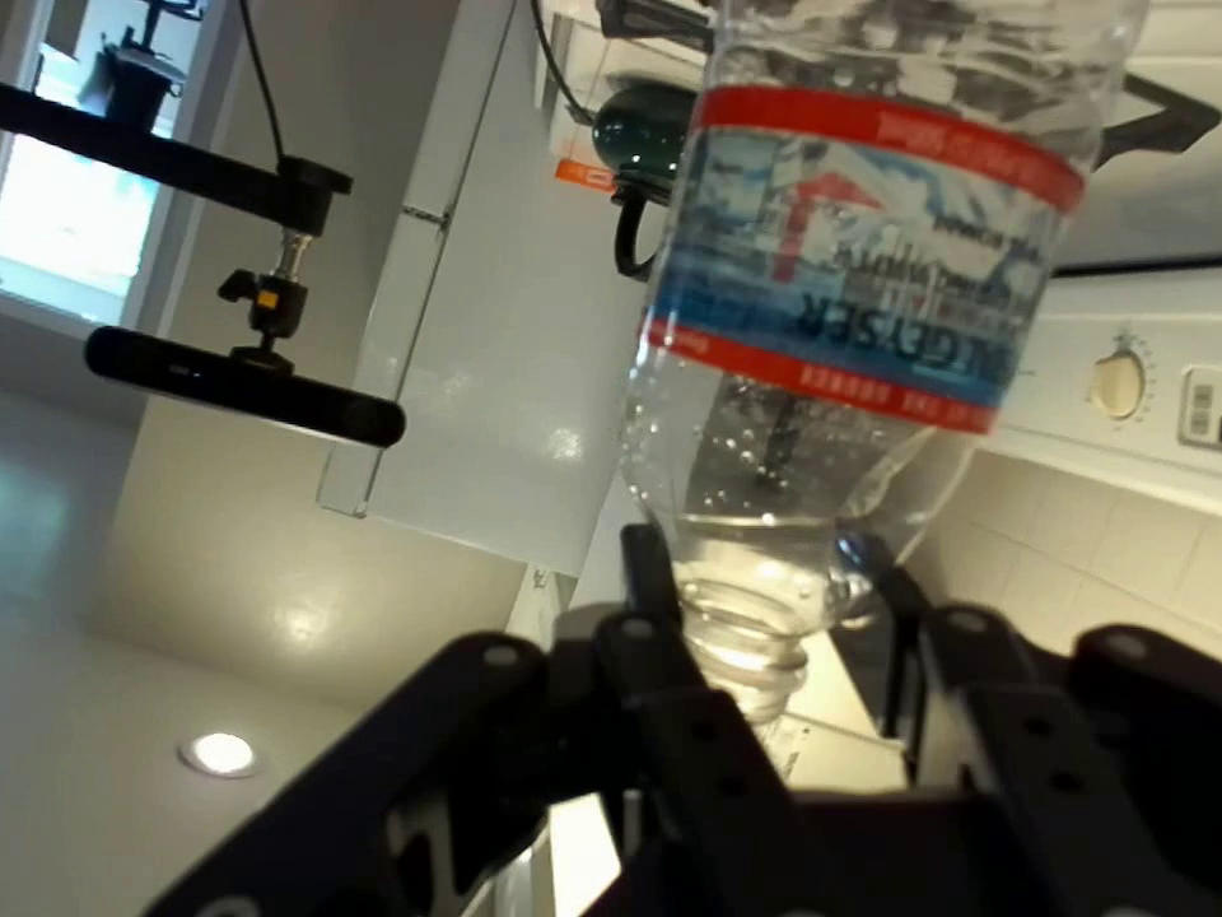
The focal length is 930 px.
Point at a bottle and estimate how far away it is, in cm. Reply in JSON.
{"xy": [894, 135], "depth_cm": 12.1}
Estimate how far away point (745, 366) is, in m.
0.132
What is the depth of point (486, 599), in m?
2.592
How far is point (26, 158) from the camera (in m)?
4.266
